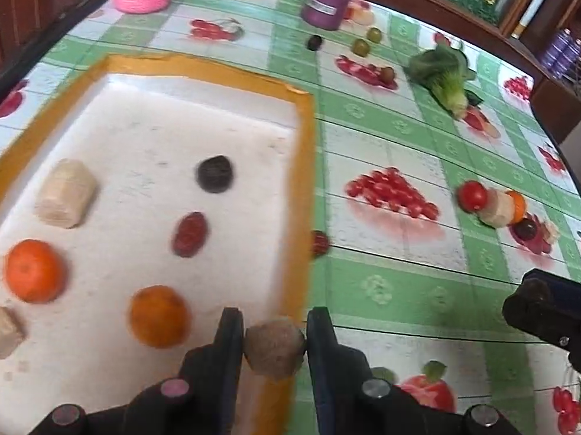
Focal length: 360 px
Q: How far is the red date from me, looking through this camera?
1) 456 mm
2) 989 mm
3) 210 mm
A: 3)
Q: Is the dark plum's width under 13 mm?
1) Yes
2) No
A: 2)
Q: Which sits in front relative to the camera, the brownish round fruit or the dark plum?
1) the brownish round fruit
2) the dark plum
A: 1)
